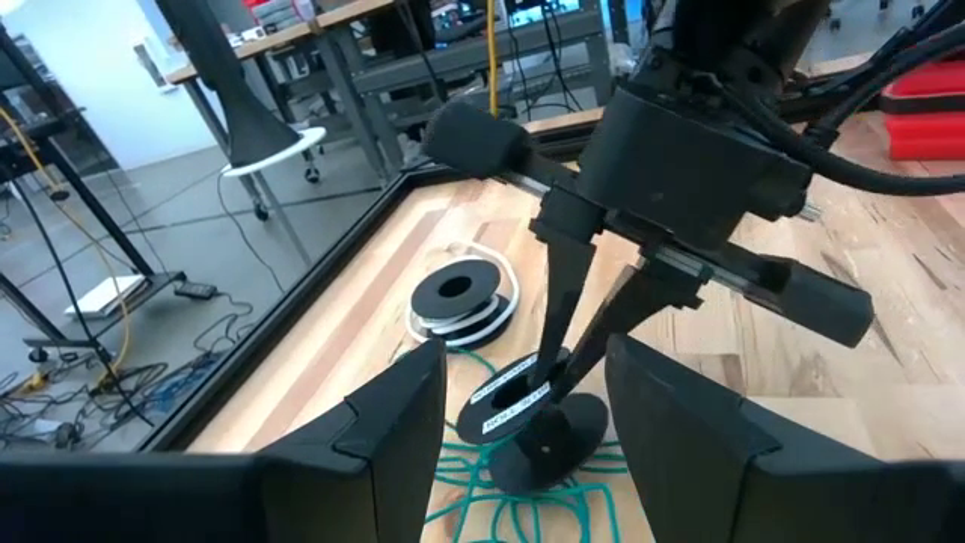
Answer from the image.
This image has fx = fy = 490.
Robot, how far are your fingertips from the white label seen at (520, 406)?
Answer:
Around 4.9 in, I'd say.
